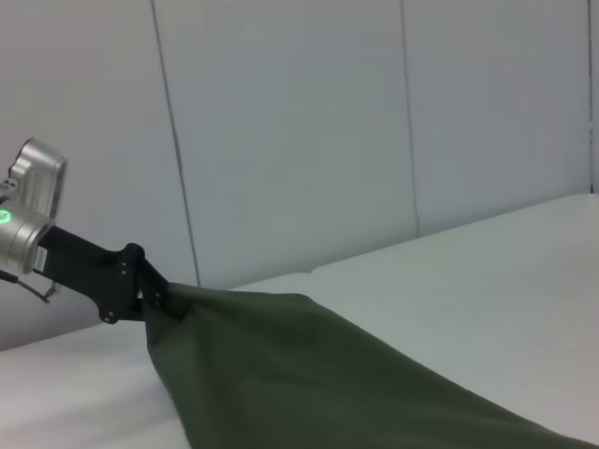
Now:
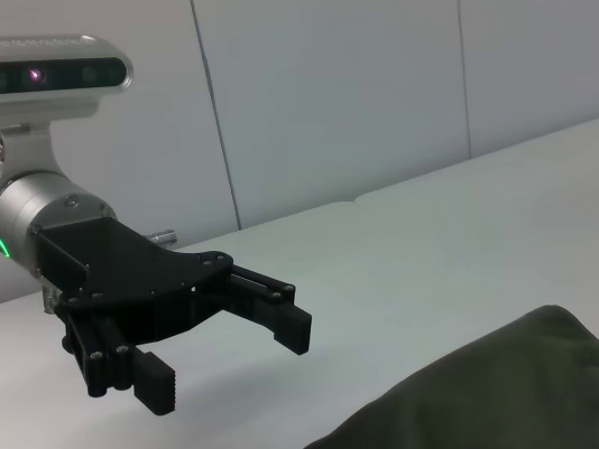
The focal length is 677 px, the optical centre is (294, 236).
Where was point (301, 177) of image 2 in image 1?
[260, 247]
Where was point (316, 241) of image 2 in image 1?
hidden
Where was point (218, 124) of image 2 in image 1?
[184, 194]
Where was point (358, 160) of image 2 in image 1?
[315, 234]
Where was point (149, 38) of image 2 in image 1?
[125, 112]
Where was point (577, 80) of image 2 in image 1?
[514, 170]
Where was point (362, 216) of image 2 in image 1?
[318, 286]
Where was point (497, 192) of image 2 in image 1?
[443, 267]
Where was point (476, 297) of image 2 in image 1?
[423, 359]
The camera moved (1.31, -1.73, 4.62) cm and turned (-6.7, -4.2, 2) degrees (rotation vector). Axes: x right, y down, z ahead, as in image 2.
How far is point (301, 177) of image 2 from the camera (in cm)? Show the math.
Match in image 1: (260, 247)
Lens distortion: small
With the camera's turn undone = (260, 247) rotated by (6.7, 4.2, -2) degrees = (309, 168)
Disparity in y = 168 − 177 = -9 px, too small to triangulate
Estimated depth ≈ 95.0 cm
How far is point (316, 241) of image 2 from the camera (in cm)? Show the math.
Match in image 1: hidden, so can't triangulate
Estimated depth ≈ 82.3 cm
